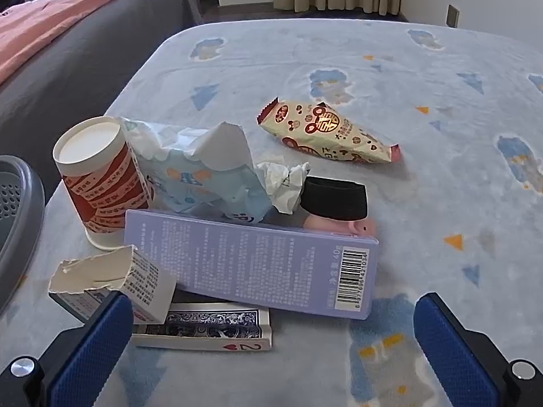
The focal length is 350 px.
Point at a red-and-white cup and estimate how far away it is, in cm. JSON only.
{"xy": [94, 161], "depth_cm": 20.0}
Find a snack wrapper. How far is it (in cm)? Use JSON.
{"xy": [307, 127], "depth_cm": 29.7}
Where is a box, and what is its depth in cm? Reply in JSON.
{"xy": [78, 284], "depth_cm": 17.3}
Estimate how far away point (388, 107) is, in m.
0.350
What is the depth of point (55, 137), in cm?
54.2
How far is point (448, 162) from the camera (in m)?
0.288
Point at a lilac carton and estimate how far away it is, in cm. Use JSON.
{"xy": [310, 272], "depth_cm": 18.3}
